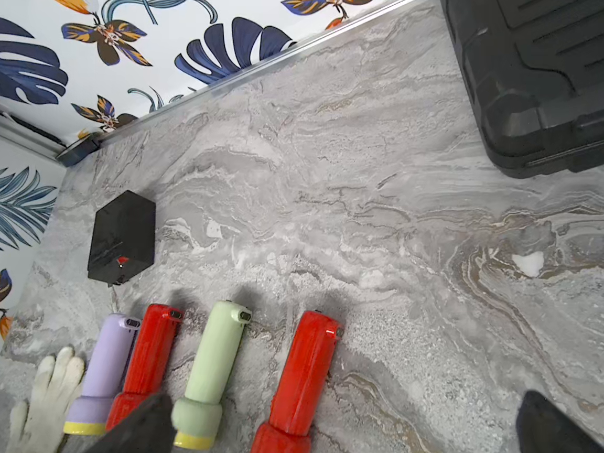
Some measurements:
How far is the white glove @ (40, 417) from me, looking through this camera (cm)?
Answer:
47.1 cm
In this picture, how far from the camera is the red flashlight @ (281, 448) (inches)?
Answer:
10.6 in
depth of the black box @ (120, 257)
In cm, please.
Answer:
45.0 cm
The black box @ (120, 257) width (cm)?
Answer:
8.2 cm
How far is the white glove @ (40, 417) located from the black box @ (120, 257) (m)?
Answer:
0.237 m
